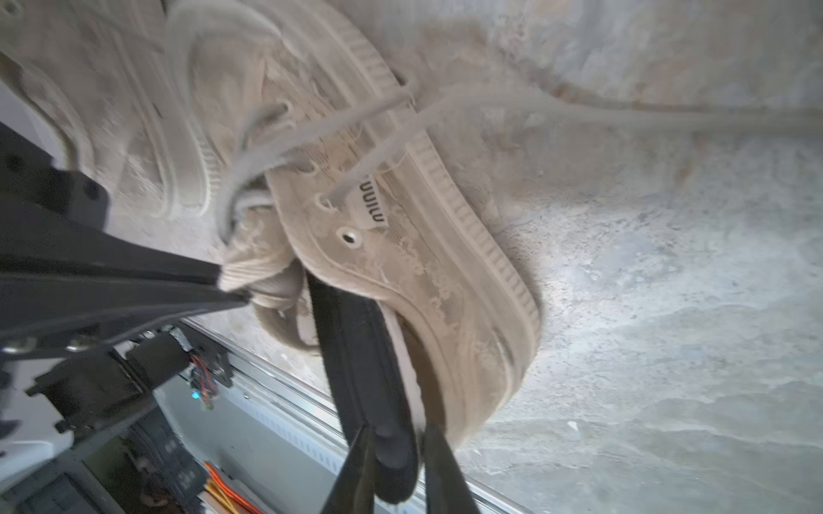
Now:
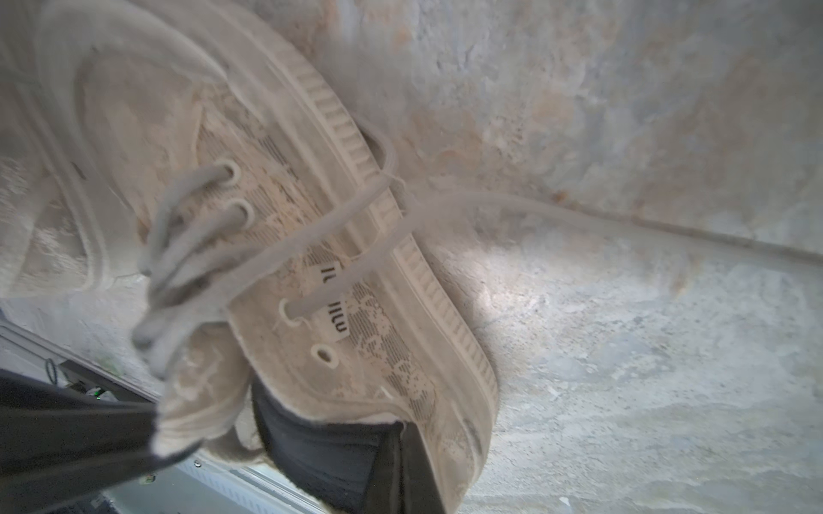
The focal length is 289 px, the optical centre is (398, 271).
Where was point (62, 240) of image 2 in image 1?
[145, 166]
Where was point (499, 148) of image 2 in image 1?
[502, 48]
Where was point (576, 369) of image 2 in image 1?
[581, 278]
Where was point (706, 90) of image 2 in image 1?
out of view
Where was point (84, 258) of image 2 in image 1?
[160, 185]
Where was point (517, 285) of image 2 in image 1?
[521, 191]
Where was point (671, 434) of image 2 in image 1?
[681, 345]
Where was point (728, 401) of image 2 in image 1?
[742, 302]
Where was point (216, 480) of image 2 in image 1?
[260, 413]
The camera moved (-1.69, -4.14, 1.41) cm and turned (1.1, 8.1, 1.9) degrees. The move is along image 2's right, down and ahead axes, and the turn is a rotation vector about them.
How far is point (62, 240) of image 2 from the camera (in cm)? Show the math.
Same point in image 1: (145, 166)
Lens distortion: small
Without the rotation = (145, 166) rotated by (-1.1, -8.1, -1.9) degrees = (60, 167)
Shift in y = 167 − 240 = -73 px
Pixels from centre = 167 − 271 = -104 px
Depth = (focal length × move down − pixels from centre × move ahead) ÷ shift = (289 × (-4.14) − (-104) × 1.41) ÷ (-73) = (-1196.46 − (-146.64)) ÷ (-73) = -1049.82 ÷ (-73) = 14.4 cm
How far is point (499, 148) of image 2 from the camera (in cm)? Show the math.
Same point in image 1: (502, 48)
Lens distortion: small, but non-square pixels can throw off triangulation
Estimated depth ≈ 11.6 cm
